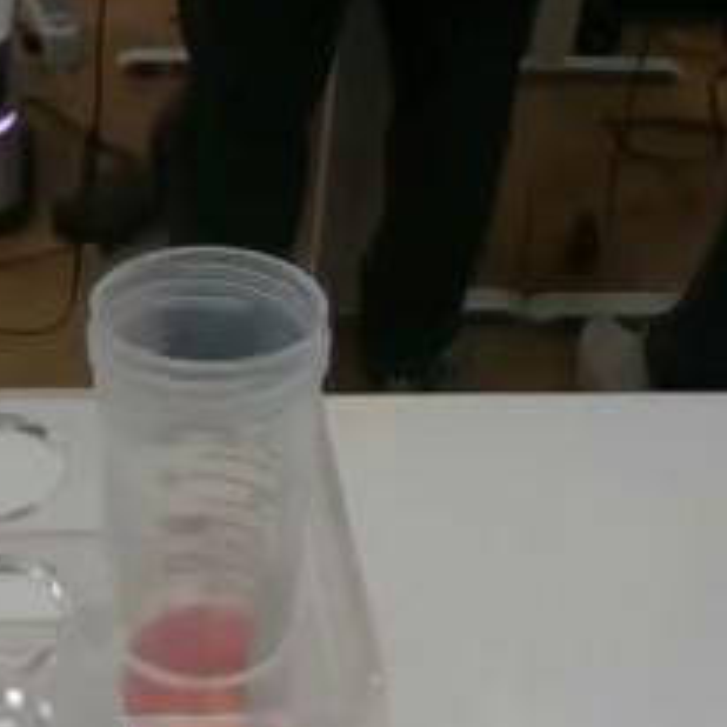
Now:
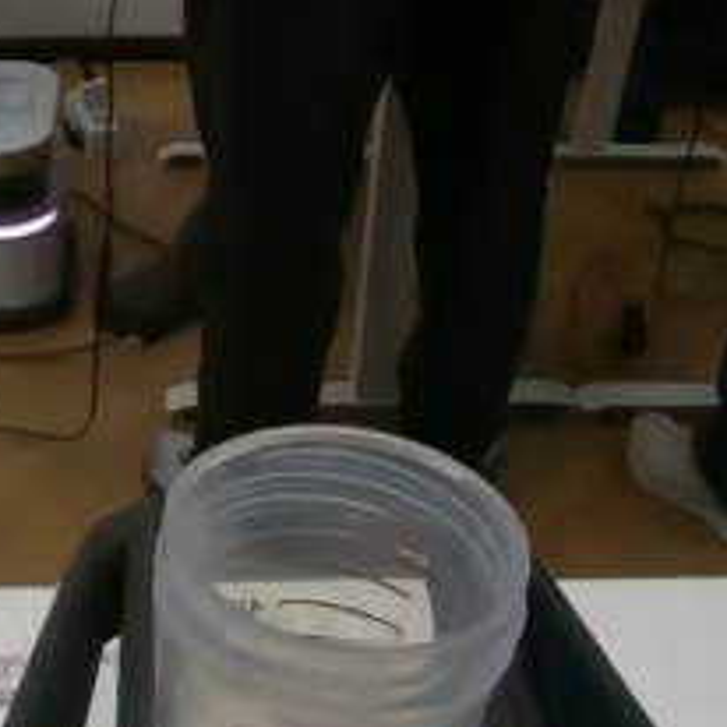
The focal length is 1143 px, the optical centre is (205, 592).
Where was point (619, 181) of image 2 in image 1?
[577, 94]
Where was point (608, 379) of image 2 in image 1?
[559, 290]
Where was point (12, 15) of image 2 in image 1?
out of view
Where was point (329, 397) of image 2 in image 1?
hidden
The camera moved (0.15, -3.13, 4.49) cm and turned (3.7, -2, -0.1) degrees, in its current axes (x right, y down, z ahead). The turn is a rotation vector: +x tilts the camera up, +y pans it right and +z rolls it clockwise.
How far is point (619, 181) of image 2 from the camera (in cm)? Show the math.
Same point in image 1: (577, 94)
Lens distortion: small
With the camera's turn undone = (577, 94) rotated by (-3.7, 2, 0.1) degrees = (612, 175)
Shift in x = 612 - 619 = -7 px, too small to triangulate
Depth by eye ≈ 231.3 cm
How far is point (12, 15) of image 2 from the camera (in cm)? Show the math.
Same point in image 1: out of view, so can't triangulate
Depth by eye ≈ 286.6 cm
